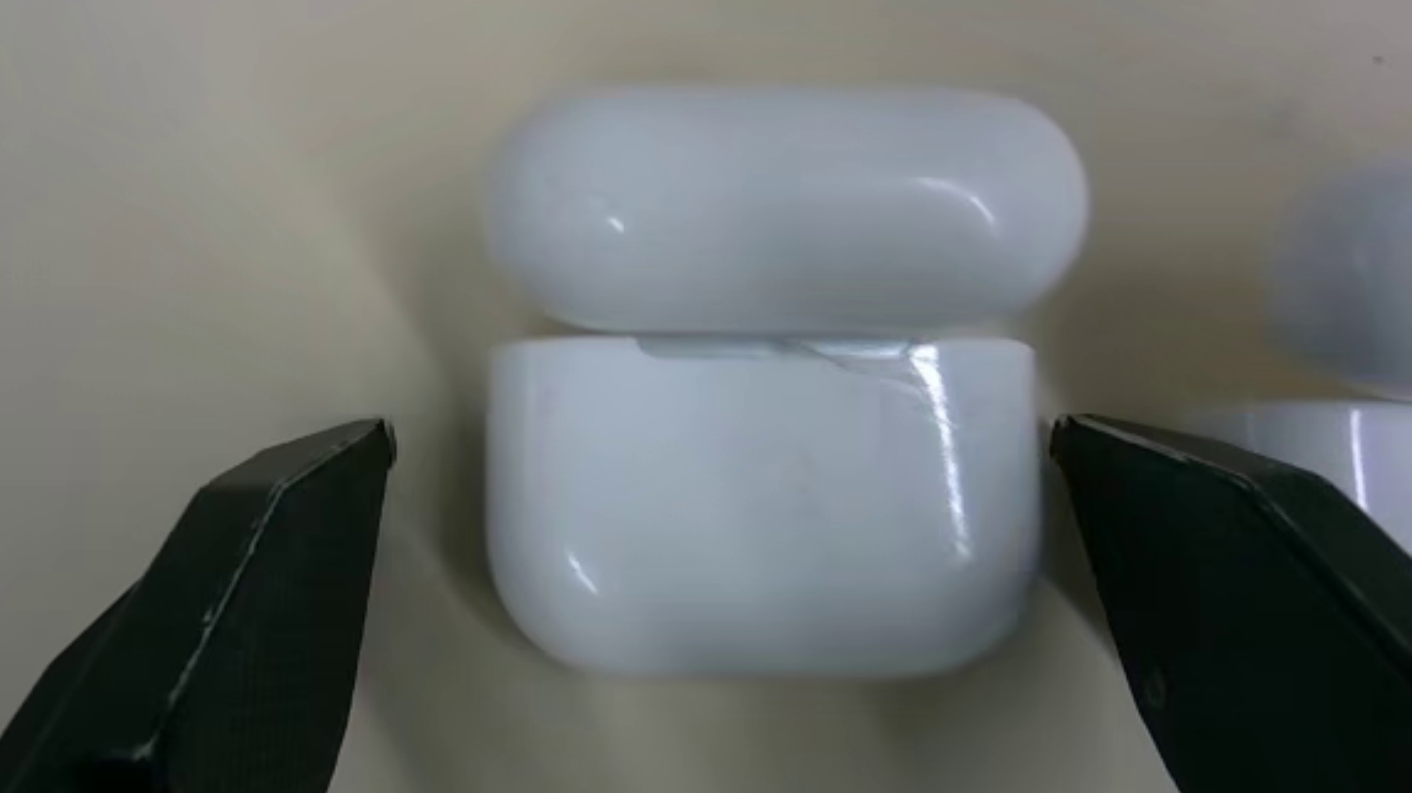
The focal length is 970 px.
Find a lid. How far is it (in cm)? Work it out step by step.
Position in the image: (767, 213)
Endpoints: (488, 209), (1085, 214)
Size in pixels = sqrt((1085 - 488)^2 + (214 - 209)^2) = 597 px
Physical size ≈ 5.0 cm
Distance from the camera = focal length * physical size / size in pixels = 970 * 5.0 / 597 = 8.1 cm
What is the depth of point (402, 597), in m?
0.100
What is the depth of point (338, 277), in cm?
10.6
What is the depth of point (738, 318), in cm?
8.3
